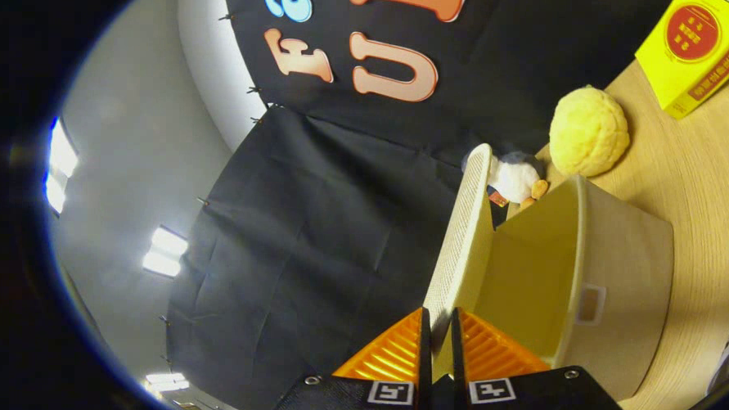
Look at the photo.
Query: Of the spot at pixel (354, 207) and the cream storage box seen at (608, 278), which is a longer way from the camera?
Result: the spot at pixel (354, 207)
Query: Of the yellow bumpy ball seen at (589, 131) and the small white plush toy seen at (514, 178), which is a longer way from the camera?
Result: the small white plush toy
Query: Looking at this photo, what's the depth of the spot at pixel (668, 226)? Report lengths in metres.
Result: approximately 0.146 metres
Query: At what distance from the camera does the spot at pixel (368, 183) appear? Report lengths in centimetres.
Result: approximately 110.5 centimetres
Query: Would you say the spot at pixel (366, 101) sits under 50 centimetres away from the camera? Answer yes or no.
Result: no
